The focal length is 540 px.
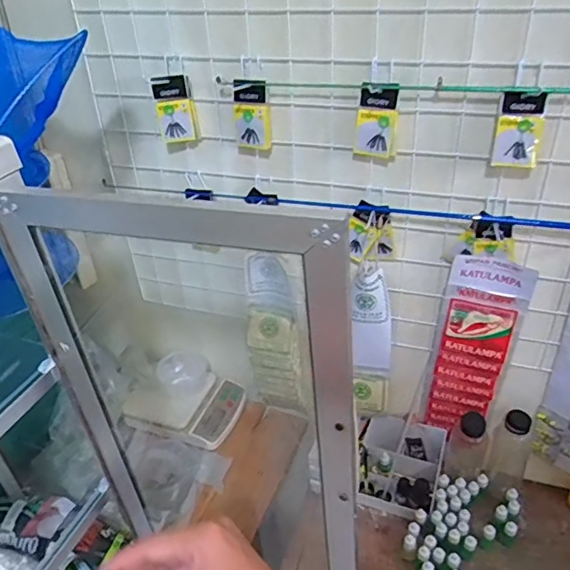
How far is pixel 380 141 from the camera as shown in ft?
2.356

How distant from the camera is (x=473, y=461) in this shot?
3.255ft

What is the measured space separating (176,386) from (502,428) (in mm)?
595

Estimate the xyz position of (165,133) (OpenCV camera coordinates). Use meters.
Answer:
(-0.179, -0.227, 0.802)

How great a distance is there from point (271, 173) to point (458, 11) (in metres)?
0.326

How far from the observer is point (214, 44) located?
733 mm

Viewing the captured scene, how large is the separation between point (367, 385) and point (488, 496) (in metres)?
0.287

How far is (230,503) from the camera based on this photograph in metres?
0.896

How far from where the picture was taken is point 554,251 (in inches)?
29.25

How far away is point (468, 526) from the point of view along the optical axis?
0.894m

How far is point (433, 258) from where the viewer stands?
80.2 centimetres

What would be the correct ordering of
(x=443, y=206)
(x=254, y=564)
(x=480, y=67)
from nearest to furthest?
(x=254, y=564)
(x=480, y=67)
(x=443, y=206)

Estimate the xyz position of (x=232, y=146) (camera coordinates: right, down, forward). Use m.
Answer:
(-0.079, -0.210, 0.811)

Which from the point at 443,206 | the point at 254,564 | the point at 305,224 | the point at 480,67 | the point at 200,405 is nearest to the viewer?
the point at 305,224

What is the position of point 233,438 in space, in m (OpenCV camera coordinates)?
(-0.095, 0.285, 0.994)

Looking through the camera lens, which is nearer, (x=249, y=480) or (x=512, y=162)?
(x=512, y=162)

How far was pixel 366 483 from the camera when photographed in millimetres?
1001

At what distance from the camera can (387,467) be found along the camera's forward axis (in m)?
0.998

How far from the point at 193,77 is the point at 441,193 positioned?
39.0 cm

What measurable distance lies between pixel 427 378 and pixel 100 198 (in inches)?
27.71

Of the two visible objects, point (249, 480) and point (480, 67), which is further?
point (249, 480)

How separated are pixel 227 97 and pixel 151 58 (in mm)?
127

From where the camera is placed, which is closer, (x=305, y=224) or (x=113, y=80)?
(x=305, y=224)
